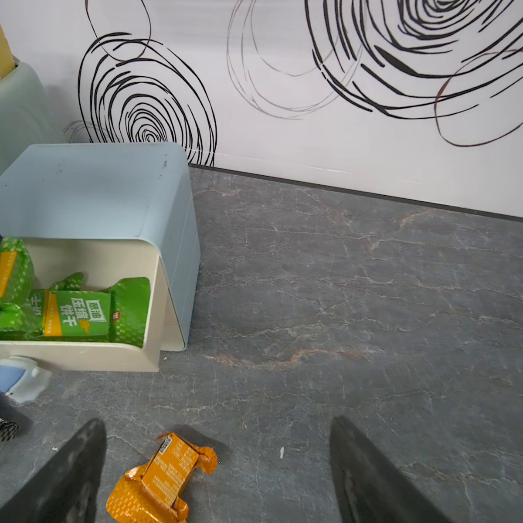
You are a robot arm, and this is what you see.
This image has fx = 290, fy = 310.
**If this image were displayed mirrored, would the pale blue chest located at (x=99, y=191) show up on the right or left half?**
Right

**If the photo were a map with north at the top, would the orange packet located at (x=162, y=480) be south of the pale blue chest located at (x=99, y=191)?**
Yes

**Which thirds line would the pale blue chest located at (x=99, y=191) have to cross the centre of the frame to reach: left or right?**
Right

